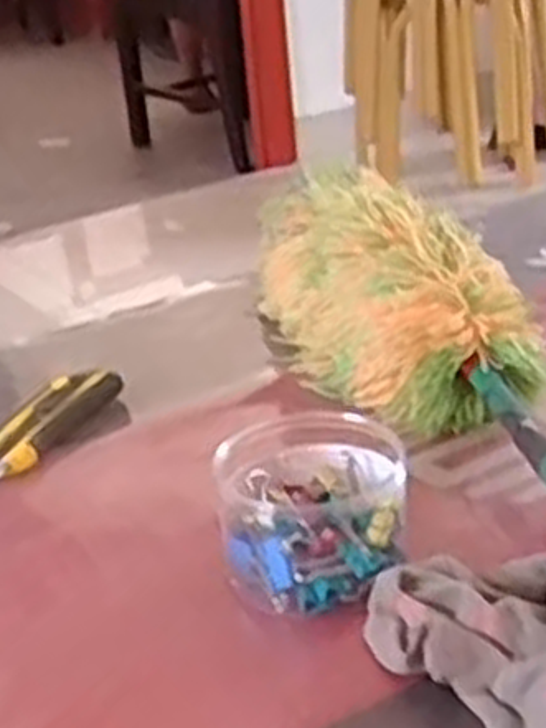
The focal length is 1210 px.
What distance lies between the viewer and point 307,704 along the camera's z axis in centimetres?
55.6

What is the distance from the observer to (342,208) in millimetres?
929

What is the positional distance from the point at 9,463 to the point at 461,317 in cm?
29.7

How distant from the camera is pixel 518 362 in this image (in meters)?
0.760

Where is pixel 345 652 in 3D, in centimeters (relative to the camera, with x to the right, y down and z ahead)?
(3.5, 14.0, 58.0)

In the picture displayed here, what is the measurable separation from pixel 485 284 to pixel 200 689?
0.364 meters

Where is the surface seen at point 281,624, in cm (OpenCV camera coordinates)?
(0.4, 13.2, 60.7)

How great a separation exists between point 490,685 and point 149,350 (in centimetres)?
50.6

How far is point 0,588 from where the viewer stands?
654 mm

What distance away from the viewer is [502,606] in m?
0.537

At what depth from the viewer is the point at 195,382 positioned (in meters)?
0.913

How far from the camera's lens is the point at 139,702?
0.571 m

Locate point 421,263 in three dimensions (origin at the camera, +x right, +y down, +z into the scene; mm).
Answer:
(101, -68, 822)

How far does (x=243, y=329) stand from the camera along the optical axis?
991 mm

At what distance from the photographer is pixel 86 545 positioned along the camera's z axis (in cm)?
68.2

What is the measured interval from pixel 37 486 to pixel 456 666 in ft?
1.041
